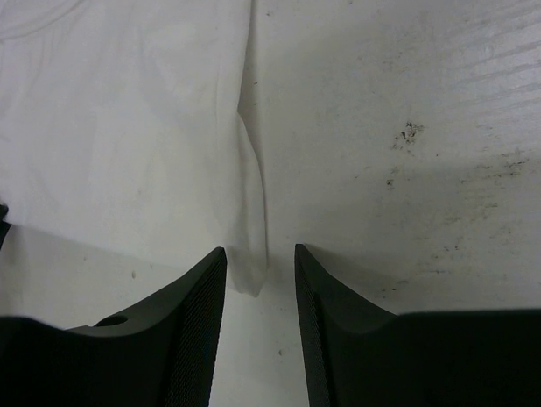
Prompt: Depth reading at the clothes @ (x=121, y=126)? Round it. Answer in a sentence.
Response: The estimated depth of the clothes @ (x=121, y=126) from the camera is 22 cm.

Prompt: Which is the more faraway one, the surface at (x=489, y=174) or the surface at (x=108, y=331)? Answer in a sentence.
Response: Of the surface at (x=489, y=174) and the surface at (x=108, y=331), the one farther from the camera is the surface at (x=489, y=174).

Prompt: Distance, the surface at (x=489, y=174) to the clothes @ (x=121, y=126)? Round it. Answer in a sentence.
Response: As the crow flies, the surface at (x=489, y=174) to the clothes @ (x=121, y=126) is 20 cm.

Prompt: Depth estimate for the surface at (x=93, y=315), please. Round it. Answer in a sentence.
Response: In this image, the depth of the surface at (x=93, y=315) is roughly 28 cm.

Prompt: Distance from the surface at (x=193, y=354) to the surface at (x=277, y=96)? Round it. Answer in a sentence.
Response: The direct distance between the surface at (x=277, y=96) and the surface at (x=193, y=354) works out to 11 cm.

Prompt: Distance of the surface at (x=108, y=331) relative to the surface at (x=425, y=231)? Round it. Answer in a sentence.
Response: The vector from the surface at (x=425, y=231) to the surface at (x=108, y=331) has a length of 10 cm.

